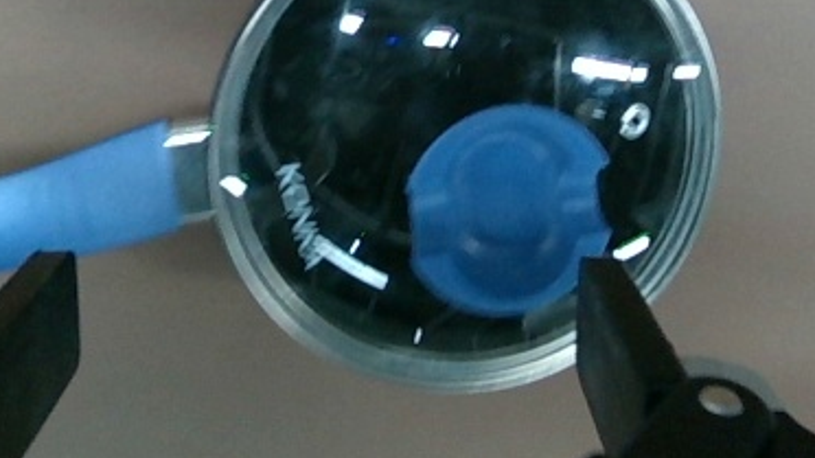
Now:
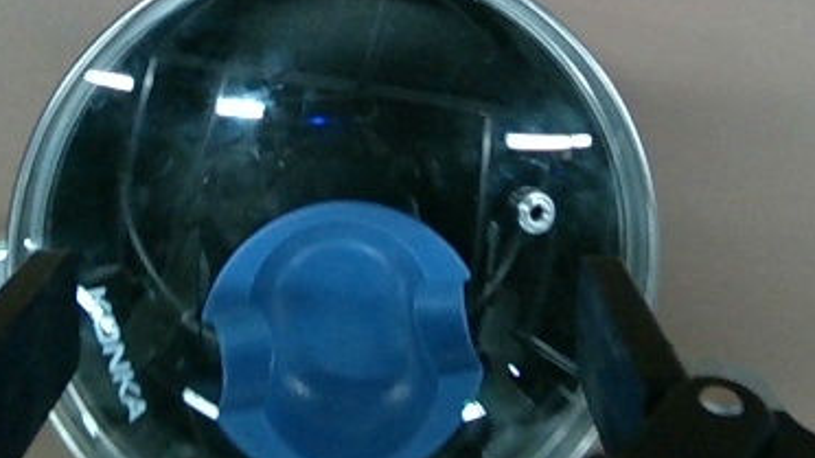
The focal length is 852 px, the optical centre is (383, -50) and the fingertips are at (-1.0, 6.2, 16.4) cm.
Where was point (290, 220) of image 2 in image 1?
[471, 120]
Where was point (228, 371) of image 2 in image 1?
[420, 227]
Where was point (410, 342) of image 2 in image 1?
[556, 211]
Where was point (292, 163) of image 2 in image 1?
[444, 77]
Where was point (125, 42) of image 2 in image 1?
out of view
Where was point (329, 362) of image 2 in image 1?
[494, 224]
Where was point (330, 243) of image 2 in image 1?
[498, 139]
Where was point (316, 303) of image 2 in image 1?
[486, 181]
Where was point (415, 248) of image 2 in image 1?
[565, 143]
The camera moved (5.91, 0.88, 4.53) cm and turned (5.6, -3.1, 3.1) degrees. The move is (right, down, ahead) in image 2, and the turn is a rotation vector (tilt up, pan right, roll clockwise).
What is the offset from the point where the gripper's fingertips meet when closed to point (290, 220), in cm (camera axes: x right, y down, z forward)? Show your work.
Same point in image 1: (471, 120)
Lens distortion: small
With the camera's turn undone = (471, 120) rotated by (-5.6, 3.1, -3.1) degrees = (532, 204)
Parallax in x = 532 - 290 = 242 px
Pixels from centre = 532 - 383 = 149 px
Depth = (focal length · move right - pixels from centre · move ahead) / parallax = (852 · 5.91 - 149 · 4.53) / 242 = (5035.32 - 674.97) / 242 = 4360.35 / 242 = 18.0 cm
Right of the camera = (x - centre x) · depth / focal length = (290 - 383) · 18.0 / 852 = -2.0 cm
Down from the camera = (y - centre y) · depth / focal length = (220 - (-50)) · 18.0 / 852 = 5.7 cm
From the fingertips = (right, down, depth) - fingertips = (-2.0, 5.7, 18.0) - (-1.0, 6.2, 16.4) = (-1.0, -0.5, 1.6) cm
Between the fingers? no
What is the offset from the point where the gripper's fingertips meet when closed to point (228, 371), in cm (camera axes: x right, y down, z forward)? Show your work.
Same point in image 1: (420, 227)
Lens distortion: small
With the camera's turn undone = (420, 227) rotated by (-5.6, 3.1, -3.1) degrees = (487, 320)
Parallax in x = 487 - 228 = 259 px
Pixels from centre = 487 - 383 = 104 px
Depth = (focal length · move right - pixels from centre · move ahead) / parallax = (852 · 5.91 - 104 · 4.53) / 259 = (5035.32 - 471.12) / 259 = 4564.2 / 259 = 17.6 cm
Right of the camera = (x - centre x) · depth / focal length = (228 - 383) · 17.6 / 852 = -3.2 cm
Down from the camera = (y - centre y) · depth / focal length = (371 - (-50)) · 17.6 / 852 = 8.7 cm
From the fingertips = (right, down, depth) - fingertips = (-3.2, 8.7, 17.6) - (-1.0, 6.2, 16.4) = (-2.2, 2.5, 1.2) cm
Between the fingers? no
